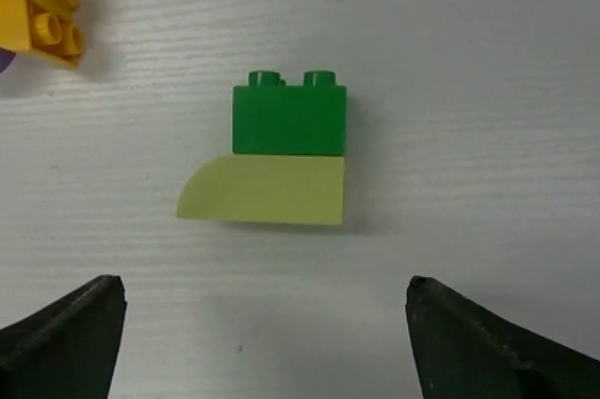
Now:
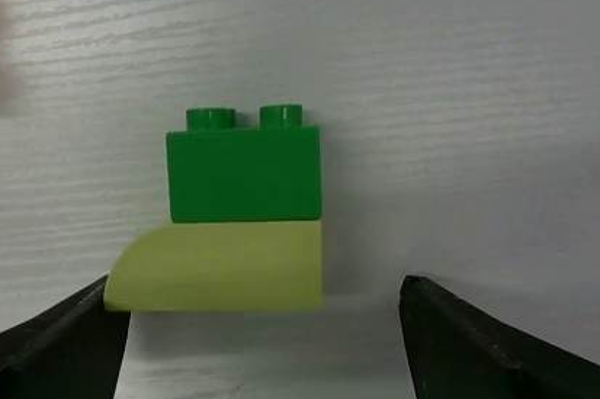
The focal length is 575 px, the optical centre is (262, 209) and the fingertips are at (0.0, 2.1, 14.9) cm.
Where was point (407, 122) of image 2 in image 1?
[419, 100]
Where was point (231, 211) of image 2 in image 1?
[277, 146]
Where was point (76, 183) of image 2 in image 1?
[158, 135]
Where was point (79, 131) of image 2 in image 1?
[164, 95]
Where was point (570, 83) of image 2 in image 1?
[553, 75]
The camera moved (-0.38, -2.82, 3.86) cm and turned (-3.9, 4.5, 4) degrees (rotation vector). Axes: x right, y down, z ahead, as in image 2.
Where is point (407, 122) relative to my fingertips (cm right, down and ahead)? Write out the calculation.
Same point in image 1: (419, 100)
Lens distortion: small
Corrected for the turn = (419, 100) rotated by (3.9, -4.5, -4) degrees = (364, 52)
Disparity in y = 52 - 122 = -70 px
Pixels from centre = 52 - 209 = -157 px
Depth = (focal length * move down - pixels from centre * move ahead) / disparity = (575 * (-2.82) - (-157) * 3.86) / (-70) = (-1621.5 - (-606.02)) / (-70) = -1015.48 / (-70) = 14.5 cm
Right of the camera = (x - centre x) * depth / focal length = (407 - 262) * 14.5 / 575 = 3.7 cm
Down from the camera = (y - centre y) * depth / focal length = (122 - 209) * 14.5 / 575 = -2.2 cm
From the fingertips = (right, down, depth) - fingertips = (3.7, -2.2, 14.5) - (0.0, 2.1, 14.9) = (3.7, -4.3, -0.4) cm
Would the fingertips close on that exact spot? no
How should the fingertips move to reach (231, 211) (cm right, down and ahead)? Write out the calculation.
Same point in image 1: (277, 146)
Lens distortion: small
Corrected for the turn = (277, 146) rotated by (3.9, -4.5, -4) degrees = (226, 107)
Disparity in y = 107 - 211 = -104 px
Pixels from centre = 107 - 209 = -102 px
Depth = (focal length * move down - pixels from centre * move ahead) / disparity = (575 * (-2.82) - (-102) * 3.86) / (-104) = (-1621.5 - (-393.72)) / (-104) = -1227.78 / (-104) = 11.8 cm
Right of the camera = (x - centre x) * depth / focal length = (231 - 262) * 11.8 / 575 = -0.6 cm
Down from the camera = (y - centre y) * depth / focal length = (211 - 209) * 11.8 / 575 = 0.0 cm
From the fingertips = (right, down, depth) - fingertips = (-0.6, 0.0, 11.8) - (0.0, 2.1, 14.9) = (-0.6, -2.1, -3.1) cm
Would the fingertips close on that exact spot? no
